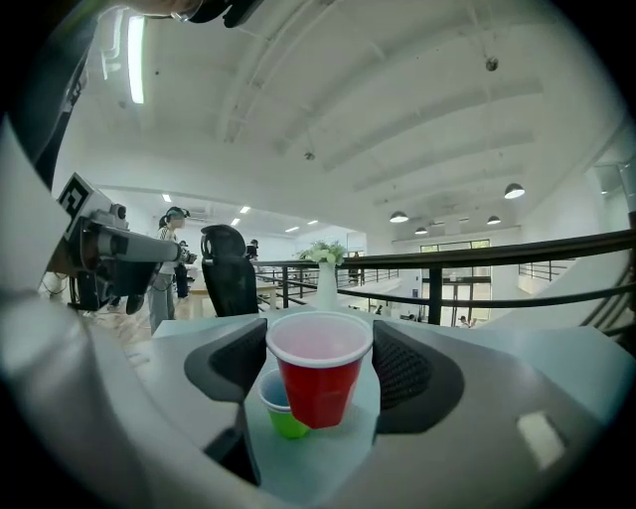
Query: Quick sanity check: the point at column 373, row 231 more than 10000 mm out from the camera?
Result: no
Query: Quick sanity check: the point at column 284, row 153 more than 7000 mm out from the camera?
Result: no
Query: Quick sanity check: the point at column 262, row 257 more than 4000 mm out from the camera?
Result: yes
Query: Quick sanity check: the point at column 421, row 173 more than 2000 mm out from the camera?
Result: yes
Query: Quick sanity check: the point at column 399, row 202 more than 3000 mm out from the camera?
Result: yes
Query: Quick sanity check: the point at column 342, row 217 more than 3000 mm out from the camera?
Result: yes
